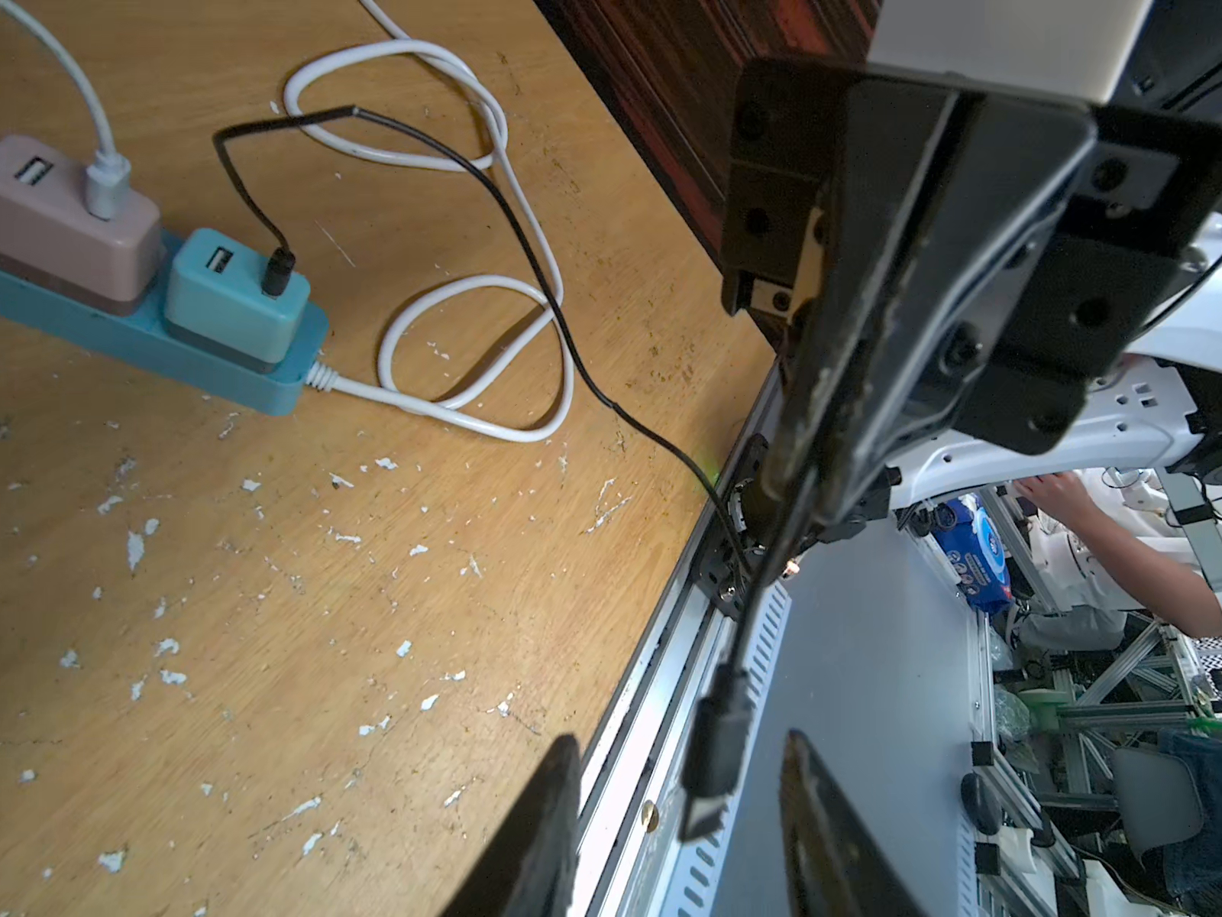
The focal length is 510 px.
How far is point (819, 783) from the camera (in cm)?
7.4
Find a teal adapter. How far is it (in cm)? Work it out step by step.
Pixel: (233, 297)
Edges: (213, 341), (254, 251)
Size in the image = √((254 - 213)² + (341 - 251)²) = 99 px
Physical size ≈ 3.9 cm
Distance = focal length · physical size / size in the image = 510 · 3.9 / 99 = 20.1 cm
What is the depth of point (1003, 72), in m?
0.11
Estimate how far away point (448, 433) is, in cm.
32.3
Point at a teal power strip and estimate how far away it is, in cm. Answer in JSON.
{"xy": [101, 332], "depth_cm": 21.3}
